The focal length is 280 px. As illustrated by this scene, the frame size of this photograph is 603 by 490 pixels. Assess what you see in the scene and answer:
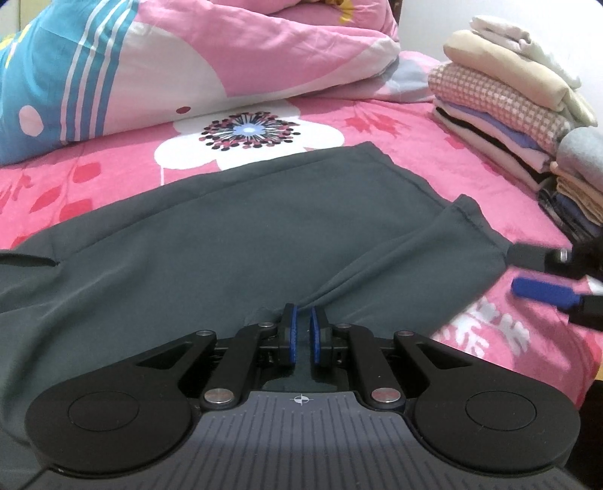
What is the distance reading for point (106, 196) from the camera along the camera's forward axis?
247 millimetres

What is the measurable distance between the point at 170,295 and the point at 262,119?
1.016 ft

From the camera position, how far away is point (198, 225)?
202 millimetres

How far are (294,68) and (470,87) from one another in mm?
280

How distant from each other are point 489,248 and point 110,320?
287 millimetres

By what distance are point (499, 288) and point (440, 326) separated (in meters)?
0.078

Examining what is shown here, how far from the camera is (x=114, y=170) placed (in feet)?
0.923

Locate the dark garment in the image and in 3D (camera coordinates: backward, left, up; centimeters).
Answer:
(234, 241), at (-19.5, 4.8, 0.5)

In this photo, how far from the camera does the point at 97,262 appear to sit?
0.163m

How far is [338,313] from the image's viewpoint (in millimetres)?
160

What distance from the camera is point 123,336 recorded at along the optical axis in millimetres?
131

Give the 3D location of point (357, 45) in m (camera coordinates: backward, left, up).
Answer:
(-0.366, -0.088, 0.331)

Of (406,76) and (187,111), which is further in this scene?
(406,76)

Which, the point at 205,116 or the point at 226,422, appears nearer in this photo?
the point at 226,422

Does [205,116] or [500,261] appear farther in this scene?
[205,116]

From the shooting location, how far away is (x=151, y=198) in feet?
0.673

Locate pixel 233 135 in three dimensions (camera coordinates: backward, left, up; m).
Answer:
(-0.343, 0.092, 0.150)

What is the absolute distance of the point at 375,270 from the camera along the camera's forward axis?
0.595 ft
